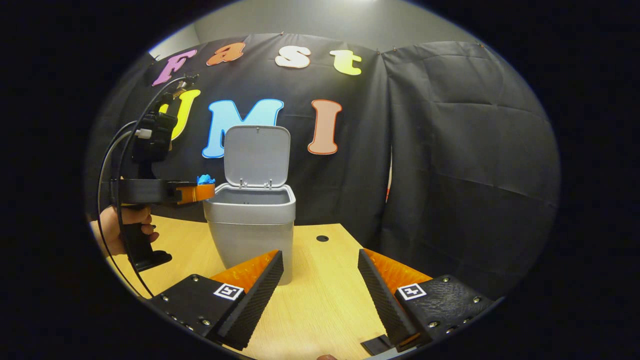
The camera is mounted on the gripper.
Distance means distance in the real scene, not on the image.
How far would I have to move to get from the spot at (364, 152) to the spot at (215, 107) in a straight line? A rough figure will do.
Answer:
30 in
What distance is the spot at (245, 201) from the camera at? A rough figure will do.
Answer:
18 in
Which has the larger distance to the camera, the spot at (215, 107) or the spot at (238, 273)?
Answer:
The spot at (215, 107)
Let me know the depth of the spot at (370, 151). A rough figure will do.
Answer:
31 in
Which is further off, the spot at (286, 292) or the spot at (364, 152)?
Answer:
The spot at (364, 152)
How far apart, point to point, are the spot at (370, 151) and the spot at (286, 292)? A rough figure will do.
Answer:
30 in
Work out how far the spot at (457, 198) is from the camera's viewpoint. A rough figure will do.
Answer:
18 in
